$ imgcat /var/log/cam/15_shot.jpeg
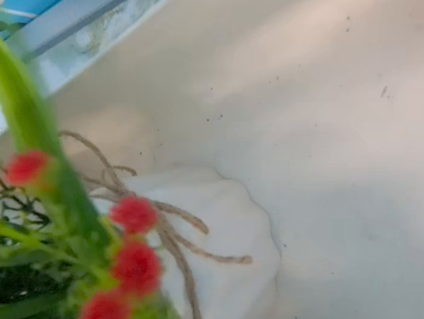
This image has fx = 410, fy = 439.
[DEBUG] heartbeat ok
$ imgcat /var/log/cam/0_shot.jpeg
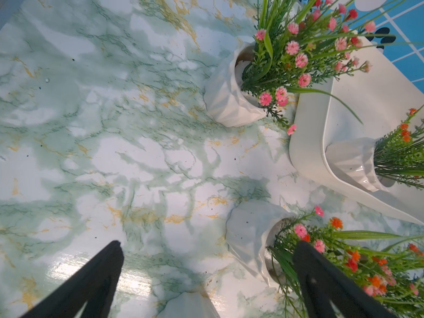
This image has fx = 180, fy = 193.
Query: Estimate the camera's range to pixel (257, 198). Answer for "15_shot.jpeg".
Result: That's 20.2 cm.
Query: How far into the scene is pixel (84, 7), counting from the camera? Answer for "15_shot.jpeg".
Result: Estimated at 27.0 cm.
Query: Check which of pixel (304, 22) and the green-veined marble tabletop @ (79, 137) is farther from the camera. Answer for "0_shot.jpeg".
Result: The green-veined marble tabletop @ (79, 137), it's more distant.
